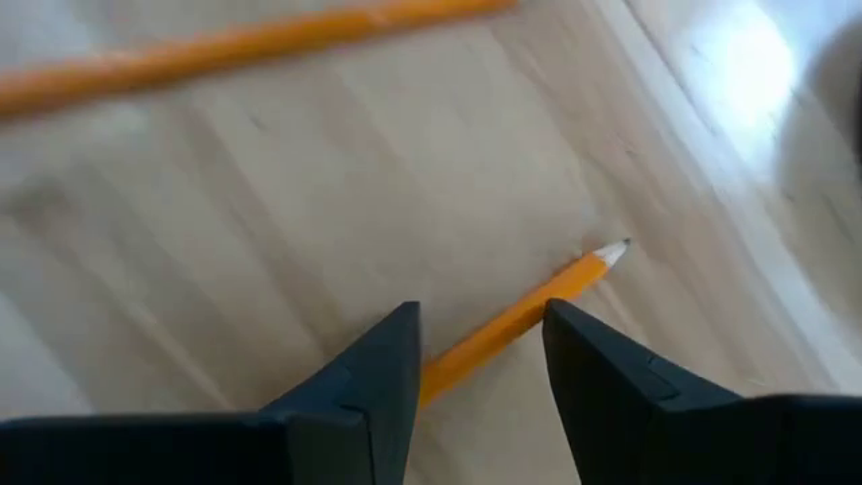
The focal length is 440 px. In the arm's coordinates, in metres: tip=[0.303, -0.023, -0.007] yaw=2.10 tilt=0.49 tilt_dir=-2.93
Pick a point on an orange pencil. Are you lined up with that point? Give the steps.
Orange pencil: at (63, 82)
Going straight down, the gripper lands at: (473, 317)
Gap right in the picture ≈ -0.097 m
Gap up in the picture ≈ 0.053 m
Picture right, in the arm's axes = (cos(yaw), sin(yaw)) = (cos(2.10), sin(2.10)) = (-0.505, 0.863)
Picture up, in the arm's axes = (-sin(yaw), cos(yaw)) = (-0.863, -0.505)
Move = gap right · picture right + gap up · picture up = -0.097 · (-0.505, 0.863) + 0.053 · (-0.863, -0.505) = (0.003, -0.110) m
New position = tip + move = (0.303, -0.023) + (0.003, -0.110) = (0.306, -0.133) m
Distance to move = √(0.003² + (-0.110)²) = 0.110 m
Lined up (within 0.02 m)? 0.110 ≥ 0.02, so no
